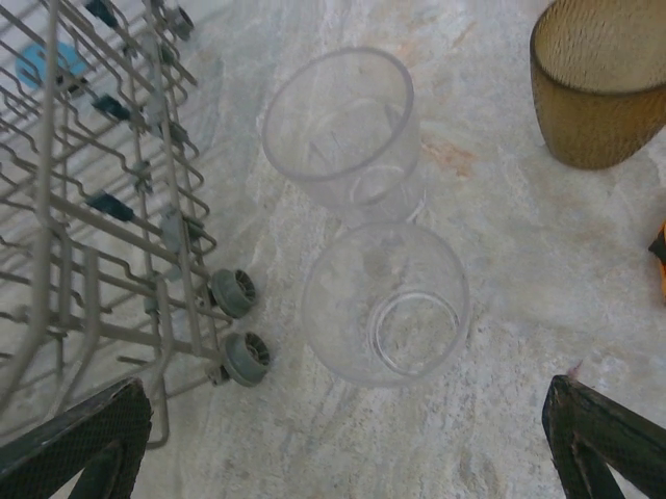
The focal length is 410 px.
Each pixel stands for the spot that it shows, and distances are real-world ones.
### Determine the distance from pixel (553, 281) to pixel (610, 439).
16.8 cm

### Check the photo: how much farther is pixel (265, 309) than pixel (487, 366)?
6.7 cm

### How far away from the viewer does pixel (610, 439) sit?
7.1 cm

